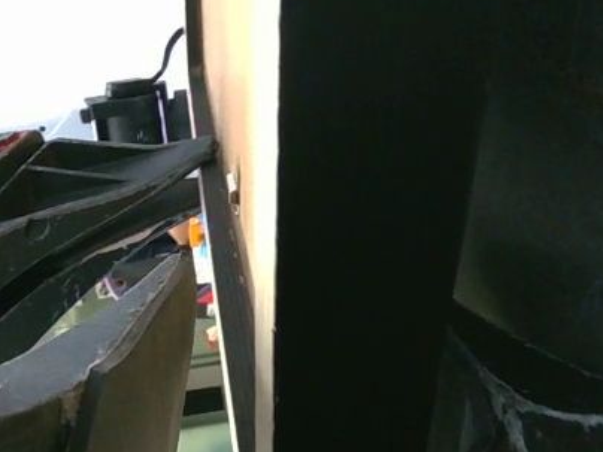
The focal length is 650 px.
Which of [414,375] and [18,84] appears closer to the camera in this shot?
[414,375]

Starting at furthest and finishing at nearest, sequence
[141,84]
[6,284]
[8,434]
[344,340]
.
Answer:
[141,84] > [6,284] > [344,340] > [8,434]

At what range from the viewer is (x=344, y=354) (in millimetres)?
79

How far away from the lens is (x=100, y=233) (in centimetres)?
26.0

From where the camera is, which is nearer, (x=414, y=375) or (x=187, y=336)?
(x=414, y=375)

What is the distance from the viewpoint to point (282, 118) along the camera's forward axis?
0.064m

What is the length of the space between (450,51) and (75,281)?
0.227 meters

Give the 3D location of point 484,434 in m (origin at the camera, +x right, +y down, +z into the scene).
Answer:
(0.019, 0.022, 0.070)

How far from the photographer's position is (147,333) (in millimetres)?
97

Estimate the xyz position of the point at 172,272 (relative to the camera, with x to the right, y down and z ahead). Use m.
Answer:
(-0.025, 0.009, 0.126)

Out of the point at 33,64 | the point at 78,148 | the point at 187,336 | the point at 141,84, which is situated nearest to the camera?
the point at 187,336

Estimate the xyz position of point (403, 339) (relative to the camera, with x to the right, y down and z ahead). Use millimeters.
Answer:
(12, 14, 79)

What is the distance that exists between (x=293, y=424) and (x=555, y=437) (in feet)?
0.125

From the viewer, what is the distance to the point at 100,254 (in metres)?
0.264

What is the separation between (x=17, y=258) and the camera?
0.236 m

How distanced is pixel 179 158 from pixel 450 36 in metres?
0.225

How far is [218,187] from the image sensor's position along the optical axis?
0.853ft

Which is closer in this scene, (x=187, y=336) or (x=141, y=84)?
(x=187, y=336)

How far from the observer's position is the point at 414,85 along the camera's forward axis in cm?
6.4

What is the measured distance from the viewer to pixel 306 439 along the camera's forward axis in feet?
0.276
